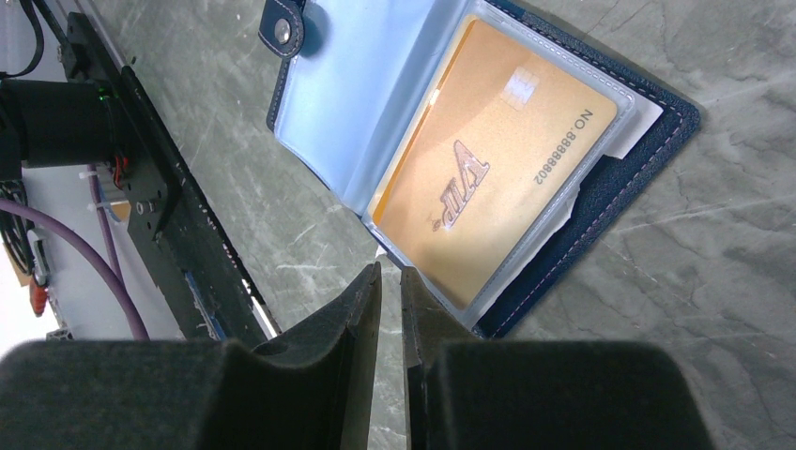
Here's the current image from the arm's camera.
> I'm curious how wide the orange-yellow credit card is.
approximately 2.2 in
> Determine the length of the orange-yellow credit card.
approximately 3.4 in
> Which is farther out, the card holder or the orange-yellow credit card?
the card holder
